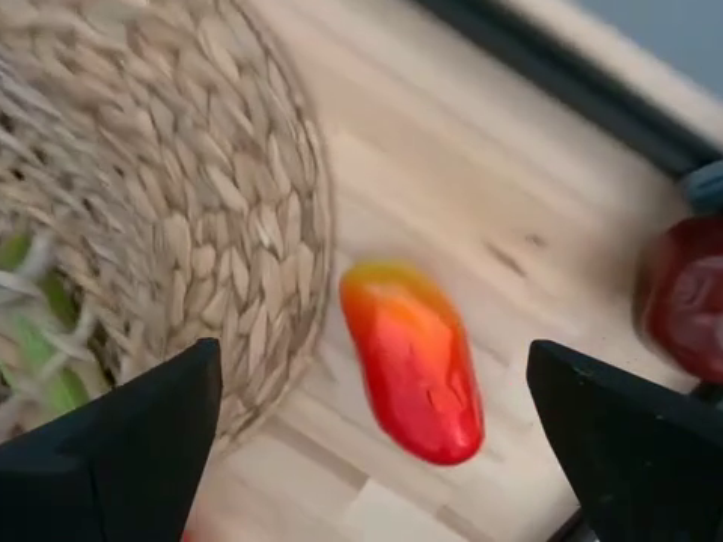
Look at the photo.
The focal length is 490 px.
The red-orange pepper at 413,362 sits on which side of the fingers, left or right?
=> right
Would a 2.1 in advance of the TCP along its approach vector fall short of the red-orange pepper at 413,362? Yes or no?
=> yes
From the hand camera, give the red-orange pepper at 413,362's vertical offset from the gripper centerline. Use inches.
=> Shift 2.8 in down to line up.
